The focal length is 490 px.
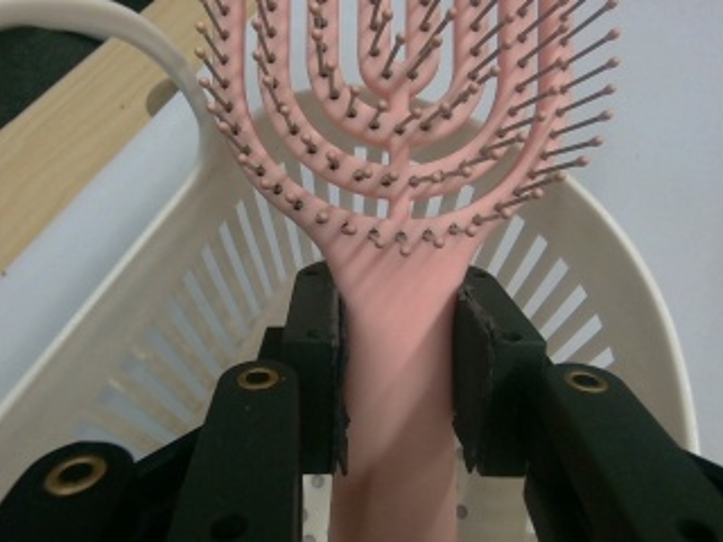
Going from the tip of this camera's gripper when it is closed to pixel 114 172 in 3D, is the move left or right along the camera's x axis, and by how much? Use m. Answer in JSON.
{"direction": "left", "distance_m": 0.133}

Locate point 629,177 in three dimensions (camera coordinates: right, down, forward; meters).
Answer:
(0.136, -0.048, 0.252)

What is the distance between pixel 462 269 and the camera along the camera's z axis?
9.2 cm

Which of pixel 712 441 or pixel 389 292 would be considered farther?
pixel 712 441

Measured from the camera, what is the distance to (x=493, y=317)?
0.083 m

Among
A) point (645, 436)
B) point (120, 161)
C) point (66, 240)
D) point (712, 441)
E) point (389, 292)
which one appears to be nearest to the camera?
point (645, 436)

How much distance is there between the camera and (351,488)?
0.314 ft

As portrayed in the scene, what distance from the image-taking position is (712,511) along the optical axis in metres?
0.050

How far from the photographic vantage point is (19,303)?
8.13 inches

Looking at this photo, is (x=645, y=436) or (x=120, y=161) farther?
(x=120, y=161)

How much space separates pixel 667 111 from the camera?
0.275m

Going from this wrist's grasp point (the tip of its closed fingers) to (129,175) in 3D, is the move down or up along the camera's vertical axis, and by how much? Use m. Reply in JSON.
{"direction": "up", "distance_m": 0.057}

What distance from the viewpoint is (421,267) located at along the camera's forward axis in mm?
88

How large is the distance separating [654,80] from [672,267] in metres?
0.130

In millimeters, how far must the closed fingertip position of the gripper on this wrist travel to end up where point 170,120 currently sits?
210

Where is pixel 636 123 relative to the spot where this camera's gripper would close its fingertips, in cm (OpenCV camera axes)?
(14.4, -8.9, 15.7)

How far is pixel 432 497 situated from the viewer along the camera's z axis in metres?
0.094

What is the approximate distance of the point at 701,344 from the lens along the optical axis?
0.206m

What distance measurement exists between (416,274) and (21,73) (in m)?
1.674

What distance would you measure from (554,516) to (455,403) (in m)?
0.027

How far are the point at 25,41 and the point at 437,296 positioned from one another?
179.1cm

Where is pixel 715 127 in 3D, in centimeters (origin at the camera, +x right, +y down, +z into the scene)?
(19.2, -7.8, 26.9)

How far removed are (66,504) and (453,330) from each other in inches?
2.62

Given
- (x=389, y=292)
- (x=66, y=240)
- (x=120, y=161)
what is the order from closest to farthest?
(x=389, y=292) → (x=66, y=240) → (x=120, y=161)

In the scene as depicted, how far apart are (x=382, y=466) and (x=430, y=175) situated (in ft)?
0.179

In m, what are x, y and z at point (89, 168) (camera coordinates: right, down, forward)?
(-0.155, -0.059, 0.274)
